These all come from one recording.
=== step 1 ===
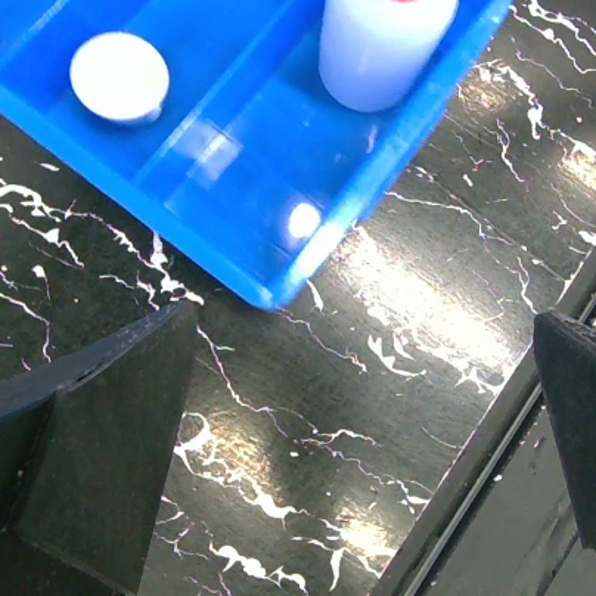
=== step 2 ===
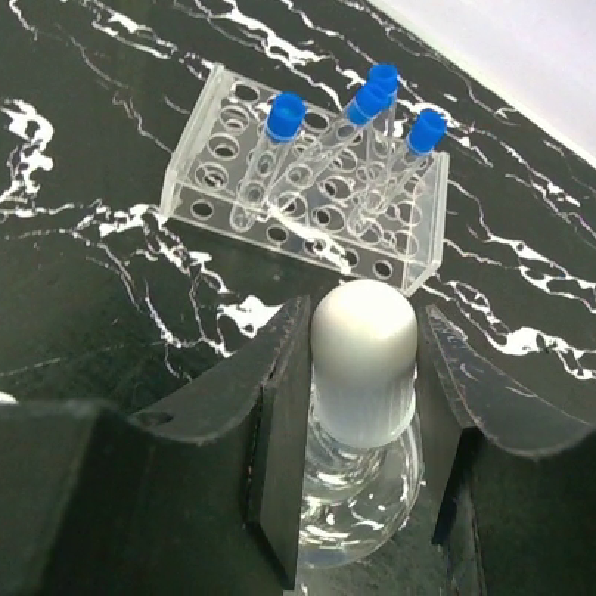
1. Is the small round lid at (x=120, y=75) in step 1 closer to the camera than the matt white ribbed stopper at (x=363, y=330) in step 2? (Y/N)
N
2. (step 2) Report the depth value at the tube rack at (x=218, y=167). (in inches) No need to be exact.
10 inches
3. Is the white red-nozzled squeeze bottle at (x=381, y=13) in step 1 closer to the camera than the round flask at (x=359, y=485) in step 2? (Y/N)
N
